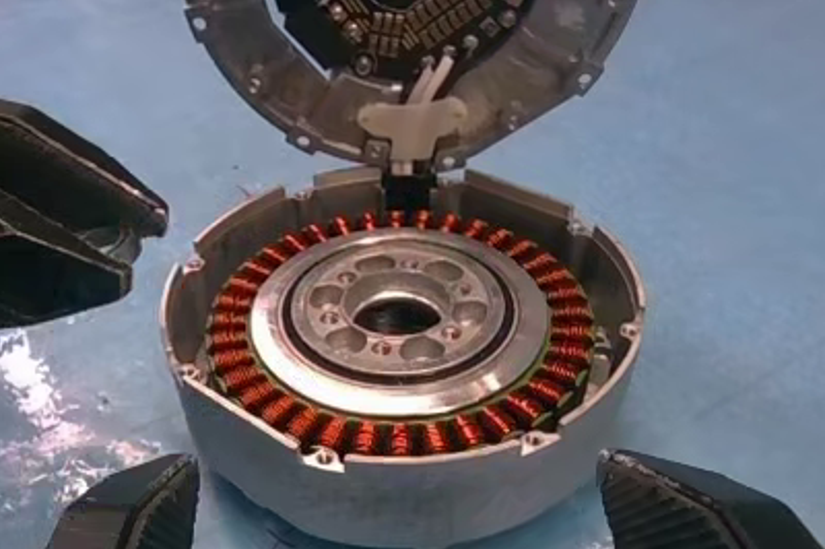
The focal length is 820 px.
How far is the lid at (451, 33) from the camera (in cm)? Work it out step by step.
Real size ≈ 9.1 cm
Edge pixels: (194, 33), (619, 33)
Size in pixels = 619 − 194 = 425 px
Distance = focal length × real size ÷ size in pixels = 820 × 9.1 ÷ 425 = 17.6 cm
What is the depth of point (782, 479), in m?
0.168
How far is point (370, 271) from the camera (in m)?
0.182
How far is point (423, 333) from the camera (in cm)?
16.2
